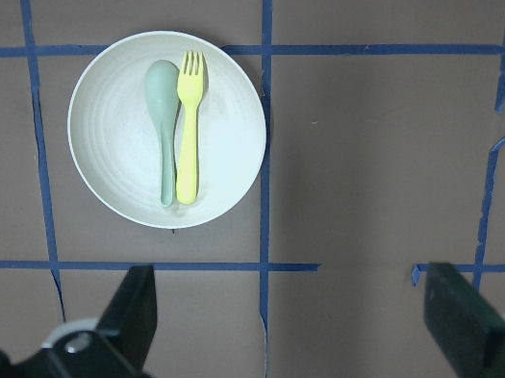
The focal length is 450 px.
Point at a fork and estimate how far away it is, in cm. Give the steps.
Position in the image: (189, 130)
Edge pixels: (182, 203), (194, 51)
Apparent span = sqrt((194 - 182)^2 + (203 - 51)^2) = 152 px
Actual span ≈ 15.5 cm
Depth = focal length * actual span / apparent span = 450 * 15.5 / 152 = 45.9 cm
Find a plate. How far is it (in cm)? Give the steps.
Position in the image: (114, 143)
Edge pixels: (67, 130), (265, 130)
Apparent span = 265 - 67 = 198 px
Actual span ≈ 19.8 cm
Depth = focal length * actual span / apparent span = 450 * 19.8 / 198 = 45.0 cm
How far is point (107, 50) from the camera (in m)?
0.428
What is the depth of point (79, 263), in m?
0.510
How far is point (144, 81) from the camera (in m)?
0.459
